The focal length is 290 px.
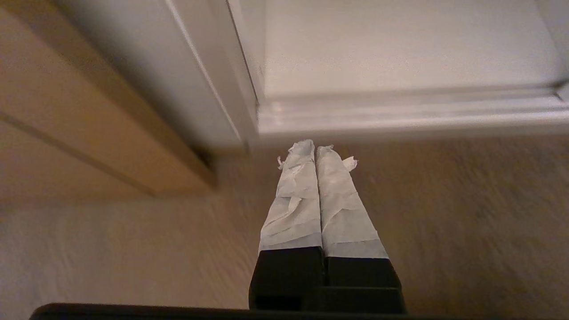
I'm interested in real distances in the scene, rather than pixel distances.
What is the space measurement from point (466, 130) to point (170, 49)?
0.713 metres

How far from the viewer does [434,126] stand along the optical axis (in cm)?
71.5

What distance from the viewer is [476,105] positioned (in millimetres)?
705

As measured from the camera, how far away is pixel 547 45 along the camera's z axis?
74.2 cm

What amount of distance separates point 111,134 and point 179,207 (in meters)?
0.357

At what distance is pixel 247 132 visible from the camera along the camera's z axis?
711 millimetres

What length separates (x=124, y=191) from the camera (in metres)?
0.689

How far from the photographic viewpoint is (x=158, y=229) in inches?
28.61

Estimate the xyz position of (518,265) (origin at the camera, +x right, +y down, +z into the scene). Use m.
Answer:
(0.521, 0.224, 0.637)

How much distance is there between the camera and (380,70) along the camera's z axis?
753 mm

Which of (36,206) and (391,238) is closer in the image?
(391,238)

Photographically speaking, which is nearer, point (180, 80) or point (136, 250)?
point (180, 80)

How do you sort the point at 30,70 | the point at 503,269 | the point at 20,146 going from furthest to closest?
1. the point at 503,269
2. the point at 20,146
3. the point at 30,70

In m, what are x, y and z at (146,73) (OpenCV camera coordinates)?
(-0.228, -0.150, 0.470)

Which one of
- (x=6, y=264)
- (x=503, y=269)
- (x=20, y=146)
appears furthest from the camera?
(x=6, y=264)

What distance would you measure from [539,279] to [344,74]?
25.42 inches

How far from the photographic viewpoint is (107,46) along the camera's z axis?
1.343 ft

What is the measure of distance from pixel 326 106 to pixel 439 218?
1.271ft

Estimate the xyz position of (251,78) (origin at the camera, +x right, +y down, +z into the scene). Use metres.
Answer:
(-0.080, -0.205, 0.682)

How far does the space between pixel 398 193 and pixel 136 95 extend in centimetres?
60.4

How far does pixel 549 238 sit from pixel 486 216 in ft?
0.445

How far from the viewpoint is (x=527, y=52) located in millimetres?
738
